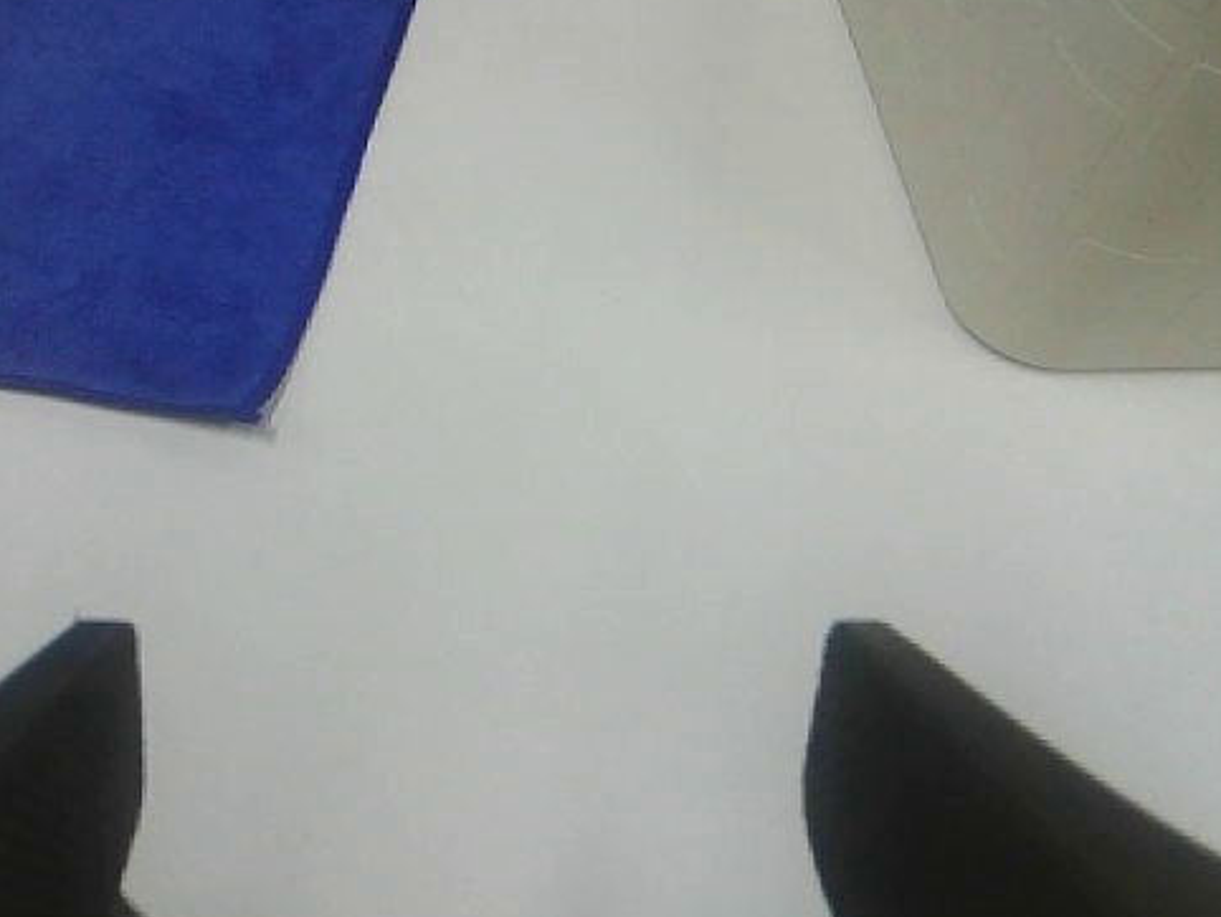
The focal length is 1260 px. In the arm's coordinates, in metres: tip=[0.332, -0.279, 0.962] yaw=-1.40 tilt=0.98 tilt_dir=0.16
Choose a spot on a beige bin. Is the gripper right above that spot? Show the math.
Beige bin: at (1088, 74)
Spot straight below the gripper: below the image
Error right in the image ≈ 0.156 m
Error up in the image ≈ 0.201 m
Image right, in the arm's axes = (cos(yaw), sin(yaw)) = (cos(-1.40), sin(-1.40)) = (0.170, -0.985)
Image up, in the arm's axes = (-sin(yaw), cos(yaw)) = (0.985, 0.170)
Move = error right × image right + error up × image up = 0.156 × (0.170, -0.985) + 0.201 × (0.985, 0.170) = (0.225, -0.119) m
Target = tip + move = (0.332, -0.279) + (0.225, -0.119) = (0.557, -0.398) m
Distance to move = √(0.225² + (-0.119)²) = 0.255 m
Lined up (within 0.02 m)? 0.255 ≥ 0.02, so no
